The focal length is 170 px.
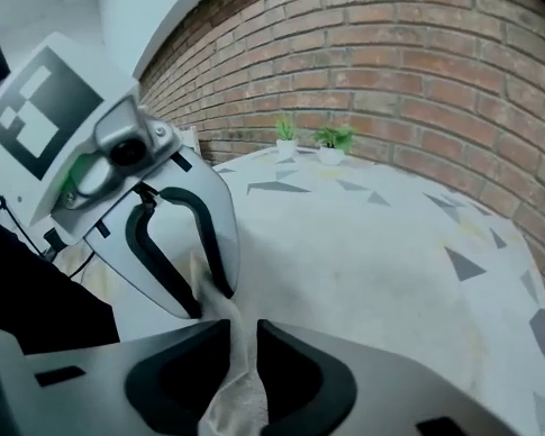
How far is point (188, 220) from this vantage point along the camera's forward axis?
9.74 inches

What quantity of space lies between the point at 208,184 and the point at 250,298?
0.333 feet

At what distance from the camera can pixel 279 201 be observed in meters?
0.281

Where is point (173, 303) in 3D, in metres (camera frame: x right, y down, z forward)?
(-0.069, 0.060, 0.097)

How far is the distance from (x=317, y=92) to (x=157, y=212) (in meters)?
0.530

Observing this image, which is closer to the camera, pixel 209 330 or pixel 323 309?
pixel 209 330

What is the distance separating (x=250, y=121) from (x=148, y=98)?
1.366 metres

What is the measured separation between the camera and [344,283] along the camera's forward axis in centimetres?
14.9

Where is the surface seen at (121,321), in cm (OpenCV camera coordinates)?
(-14.6, 9.9, 10.8)

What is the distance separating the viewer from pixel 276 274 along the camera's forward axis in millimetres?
161

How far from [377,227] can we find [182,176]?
23.4 centimetres

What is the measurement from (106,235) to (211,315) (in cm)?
10.1

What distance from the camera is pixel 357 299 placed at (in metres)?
0.135

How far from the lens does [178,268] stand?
0.167 m

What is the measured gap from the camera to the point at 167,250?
0.192 m

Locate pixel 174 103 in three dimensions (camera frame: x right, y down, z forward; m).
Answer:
(-0.637, -0.813, 0.963)

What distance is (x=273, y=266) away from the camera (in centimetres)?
16.9

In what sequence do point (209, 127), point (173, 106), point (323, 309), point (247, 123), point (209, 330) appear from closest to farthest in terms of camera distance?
1. point (209, 330)
2. point (323, 309)
3. point (247, 123)
4. point (209, 127)
5. point (173, 106)

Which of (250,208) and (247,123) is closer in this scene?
(250,208)

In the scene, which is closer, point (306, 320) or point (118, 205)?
point (118, 205)

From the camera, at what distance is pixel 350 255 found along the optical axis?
0.585 feet

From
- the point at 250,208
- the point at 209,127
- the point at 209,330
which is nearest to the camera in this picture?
the point at 209,330

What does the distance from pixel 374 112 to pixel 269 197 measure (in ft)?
1.222
